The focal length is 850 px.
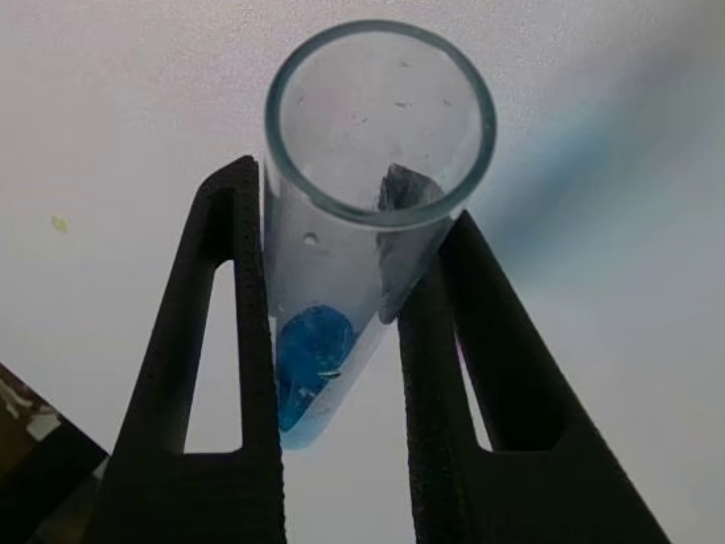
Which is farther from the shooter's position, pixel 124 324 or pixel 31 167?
pixel 124 324

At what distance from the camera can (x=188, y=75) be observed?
9.47 inches

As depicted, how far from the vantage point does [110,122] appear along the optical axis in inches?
10.58

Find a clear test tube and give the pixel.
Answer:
[363, 186]

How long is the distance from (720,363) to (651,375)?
0.75 inches

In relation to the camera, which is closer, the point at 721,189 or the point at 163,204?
the point at 721,189

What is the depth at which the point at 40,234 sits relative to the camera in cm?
33.4

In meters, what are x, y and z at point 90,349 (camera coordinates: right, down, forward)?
(-0.125, 0.035, 0.380)

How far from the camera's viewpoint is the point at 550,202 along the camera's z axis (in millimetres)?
218

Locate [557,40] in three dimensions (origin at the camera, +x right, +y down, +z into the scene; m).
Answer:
(0.042, -0.050, 0.188)

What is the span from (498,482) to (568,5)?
128 millimetres

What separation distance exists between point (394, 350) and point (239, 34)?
11.4 cm

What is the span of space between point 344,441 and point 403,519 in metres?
0.046

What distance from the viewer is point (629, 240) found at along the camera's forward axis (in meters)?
0.216

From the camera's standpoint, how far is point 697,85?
182 mm

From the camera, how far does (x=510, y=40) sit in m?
0.192

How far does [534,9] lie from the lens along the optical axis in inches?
7.29

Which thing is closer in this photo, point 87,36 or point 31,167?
point 87,36
